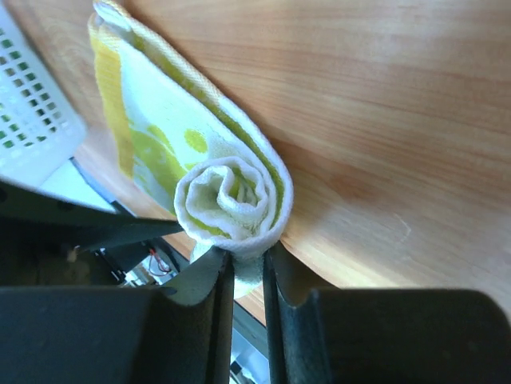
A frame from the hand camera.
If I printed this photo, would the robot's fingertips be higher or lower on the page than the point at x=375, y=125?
In the photo, the robot's fingertips appear lower than the point at x=375, y=125.
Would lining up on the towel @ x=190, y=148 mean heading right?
no
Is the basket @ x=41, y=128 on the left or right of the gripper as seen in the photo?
I'm going with left.
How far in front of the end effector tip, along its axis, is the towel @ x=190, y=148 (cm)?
4.2 centimetres more.
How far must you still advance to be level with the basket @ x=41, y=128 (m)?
About 0.172 metres.
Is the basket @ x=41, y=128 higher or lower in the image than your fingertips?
In the image, the basket @ x=41, y=128 appears higher than the fingertips.
